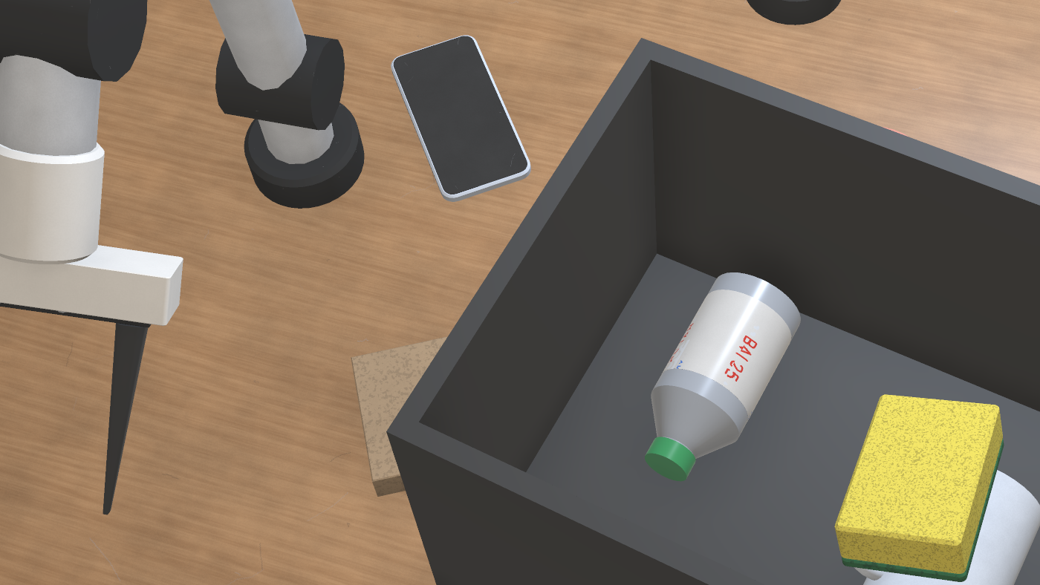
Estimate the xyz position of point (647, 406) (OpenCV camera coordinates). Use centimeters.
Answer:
(8.6, 7.7, 118.4)

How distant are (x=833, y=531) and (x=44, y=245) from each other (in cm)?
52.9

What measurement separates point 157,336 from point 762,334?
0.428 m

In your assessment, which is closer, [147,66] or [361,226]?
[361,226]

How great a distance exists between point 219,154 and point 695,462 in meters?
0.439

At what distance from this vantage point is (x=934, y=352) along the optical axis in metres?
1.165

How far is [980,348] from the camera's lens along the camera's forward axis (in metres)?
1.133

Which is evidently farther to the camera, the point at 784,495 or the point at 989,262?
the point at 784,495

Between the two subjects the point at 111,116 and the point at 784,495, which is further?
the point at 111,116

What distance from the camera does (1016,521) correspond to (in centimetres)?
104.6

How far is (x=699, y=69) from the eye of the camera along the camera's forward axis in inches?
41.54

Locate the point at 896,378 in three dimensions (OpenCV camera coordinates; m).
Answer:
(0.252, 0.057, 1.179)

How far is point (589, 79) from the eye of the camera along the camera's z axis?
1.336 meters

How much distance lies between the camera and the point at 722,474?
1.153 metres

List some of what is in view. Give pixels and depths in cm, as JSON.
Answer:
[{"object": "bottle", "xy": [719, 371], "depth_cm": 112.2}]

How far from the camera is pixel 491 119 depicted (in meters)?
1.314

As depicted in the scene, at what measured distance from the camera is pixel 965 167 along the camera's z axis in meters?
1.002

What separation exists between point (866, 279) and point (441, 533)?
324mm
